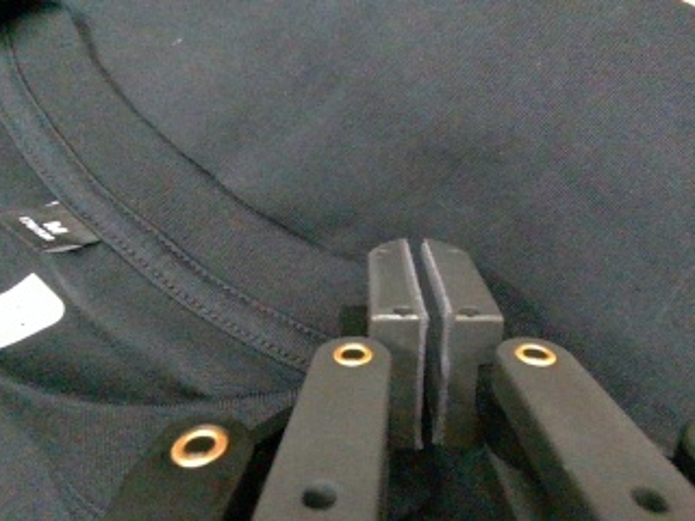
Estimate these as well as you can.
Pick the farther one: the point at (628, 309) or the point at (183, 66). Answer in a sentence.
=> The point at (183, 66) is the farther one.
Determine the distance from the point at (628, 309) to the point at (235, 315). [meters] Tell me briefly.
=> About 0.089 m apart.
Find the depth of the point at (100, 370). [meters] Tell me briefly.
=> Somewhere near 0.109 m.
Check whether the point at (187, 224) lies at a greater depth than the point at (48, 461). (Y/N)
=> Y
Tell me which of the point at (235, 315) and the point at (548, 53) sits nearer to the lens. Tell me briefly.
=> The point at (235, 315), it seems.
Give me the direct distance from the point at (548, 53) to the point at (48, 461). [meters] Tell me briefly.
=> Roughly 0.169 m.
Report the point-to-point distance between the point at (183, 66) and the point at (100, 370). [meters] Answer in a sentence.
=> They're about 0.101 m apart.
